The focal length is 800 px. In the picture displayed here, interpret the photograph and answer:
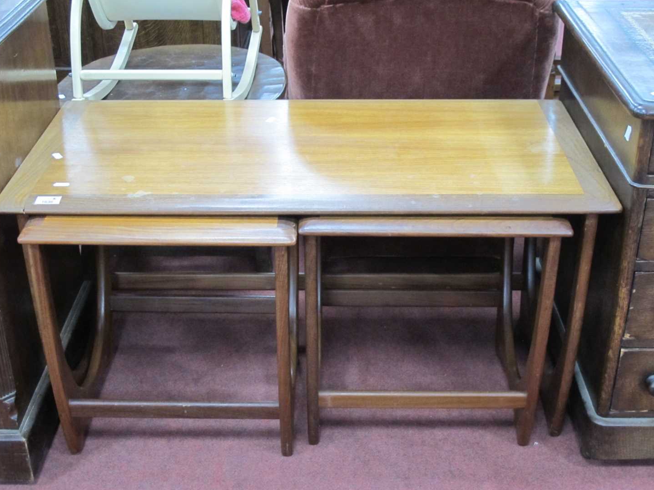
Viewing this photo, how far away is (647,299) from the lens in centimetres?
150

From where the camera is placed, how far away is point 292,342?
185cm

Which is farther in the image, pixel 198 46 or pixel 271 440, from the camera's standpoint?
pixel 198 46

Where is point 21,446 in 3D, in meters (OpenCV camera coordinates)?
(-0.61, 0.40, 1.61)

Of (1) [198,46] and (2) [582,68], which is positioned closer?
(2) [582,68]

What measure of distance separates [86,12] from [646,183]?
2754mm

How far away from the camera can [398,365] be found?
200cm

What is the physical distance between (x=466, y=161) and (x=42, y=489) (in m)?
1.08

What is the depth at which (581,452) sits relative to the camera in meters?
1.72

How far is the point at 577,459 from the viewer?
5.63ft

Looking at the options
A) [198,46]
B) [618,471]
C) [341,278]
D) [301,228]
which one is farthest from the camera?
[198,46]

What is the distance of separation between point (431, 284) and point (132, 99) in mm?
947

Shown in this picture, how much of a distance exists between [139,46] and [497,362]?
2277 mm

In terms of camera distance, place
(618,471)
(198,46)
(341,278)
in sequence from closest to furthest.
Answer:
1. (618,471)
2. (341,278)
3. (198,46)

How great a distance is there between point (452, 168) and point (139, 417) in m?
0.86

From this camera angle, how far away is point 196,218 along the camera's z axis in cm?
144

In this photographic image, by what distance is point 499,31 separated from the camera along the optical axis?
75.4 inches

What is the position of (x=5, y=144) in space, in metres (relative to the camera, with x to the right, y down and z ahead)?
(-0.60, -0.19, 1.50)

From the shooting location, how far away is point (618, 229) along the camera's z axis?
1.48 m

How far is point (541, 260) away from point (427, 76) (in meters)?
0.54

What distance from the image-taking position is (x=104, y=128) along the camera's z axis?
1.71 m

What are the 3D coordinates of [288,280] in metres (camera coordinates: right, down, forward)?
(-0.07, 0.07, 1.50)
